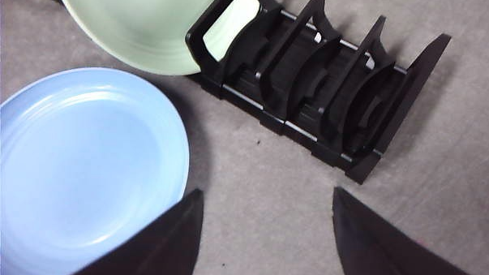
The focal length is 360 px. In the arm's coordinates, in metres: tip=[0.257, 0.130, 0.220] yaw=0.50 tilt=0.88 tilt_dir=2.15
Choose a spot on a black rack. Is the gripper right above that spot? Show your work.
Black rack: at (293, 97)
Where the gripper would land: (287, 267)
Gap right in the picture ~ 0.009 m
Gap up in the picture ~ 0.136 m
Picture right, in the arm's axes = (cos(yaw), sin(yaw)) = (cos(0.50), sin(0.50)) = (0.878, 0.479)
Picture up, in the arm's axes = (-sin(yaw), cos(yaw)) = (-0.479, 0.878)
Move = gap right * picture right + gap up * picture up = 0.009 * (0.878, 0.479) + 0.136 * (-0.479, 0.878) = (-0.057, 0.124) m
New position = tip + move = (0.257, 0.130) + (-0.057, 0.124) = (0.200, 0.254) m
Distance to move = sqrt((-0.057)**2 + 0.124**2) = 0.136 m
Lined up (within 0.02 m)? 0.136 >= 0.02, so no
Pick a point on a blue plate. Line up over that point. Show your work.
Blue plate: at (96, 150)
Where the gripper would land: (287, 267)
Gap right in the picture ~ -0.171 m
Gap up in the picture ~ 0.097 m
Picture right, in the arm's axes = (cos(yaw), sin(yaw)) = (cos(0.50), sin(0.50)) = (0.878, 0.479)
Picture up, in the arm's axes = (-sin(yaw), cos(yaw)) = (-0.479, 0.878)
Move = gap right * picture right + gap up * picture up = -0.171 * (0.878, 0.479) + 0.097 * (-0.479, 0.878) = (-0.197, 0.003) m
New position = tip + move = (0.257, 0.130) + (-0.197, 0.003) = (0.060, 0.133) m
Distance to move = sqrt((-0.197)**2 + 0.003**2) = 0.197 m
Lined up before moving (within 0.02 m)? 0.197 >= 0.02, so no
